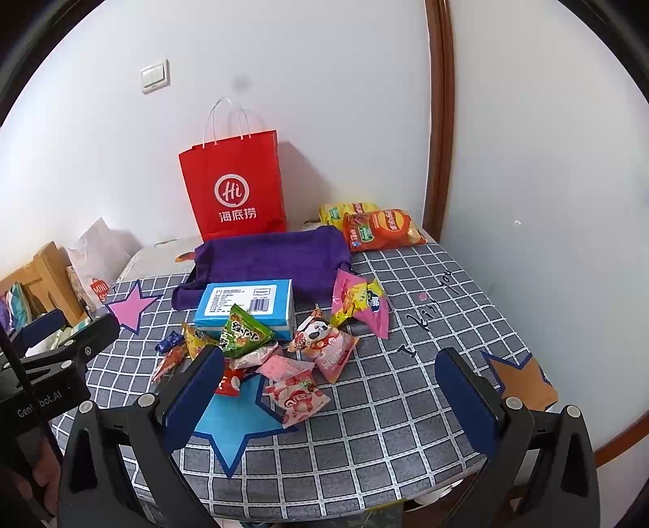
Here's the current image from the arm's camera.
What's the camera depth reading for the blue box at (247, 305)? Measure in cm. Reply in plain English. Around 36.4 cm.
please estimate depth for the red paper bag at (233, 187)
Measure in cm. Reply in plain English. The depth is 51.7 cm.
Distance between the red paper bag at (233, 187) and the blue box at (247, 305) please
Measure in cm. Reply in plain English. About 30.6 cm apart.
What is the range offset of the purple cloth tray at (271, 255) behind the panda packet at (324, 339)? Measure in cm. Reply in plain English. 23.1 cm behind.
Which one is closer up, the surface at (328, 189) or the surface at (224, 80)? Reply in plain English. That's the surface at (224, 80).
